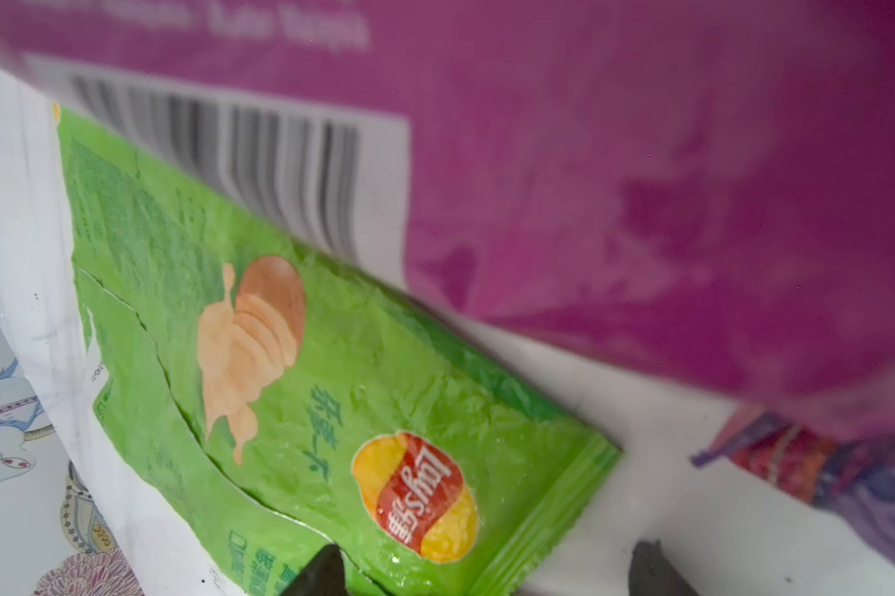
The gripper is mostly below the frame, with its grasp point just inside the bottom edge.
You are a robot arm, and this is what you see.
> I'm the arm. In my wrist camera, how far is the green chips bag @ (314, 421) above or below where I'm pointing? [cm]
1.8 centimetres up.
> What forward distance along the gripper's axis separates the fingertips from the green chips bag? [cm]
2.9 centimetres.
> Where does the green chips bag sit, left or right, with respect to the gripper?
Left.
